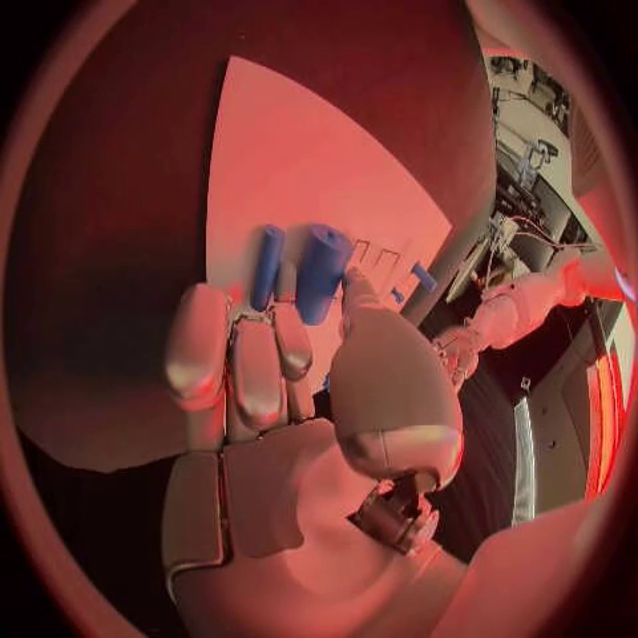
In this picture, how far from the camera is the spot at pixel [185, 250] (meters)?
0.087 m
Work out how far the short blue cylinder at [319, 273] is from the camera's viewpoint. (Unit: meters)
0.127 m
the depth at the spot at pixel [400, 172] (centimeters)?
13.6 cm
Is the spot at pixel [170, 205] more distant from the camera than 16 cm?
No
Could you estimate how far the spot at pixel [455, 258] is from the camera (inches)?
17.0 in
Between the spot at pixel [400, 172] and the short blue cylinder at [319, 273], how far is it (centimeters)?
11.4 cm
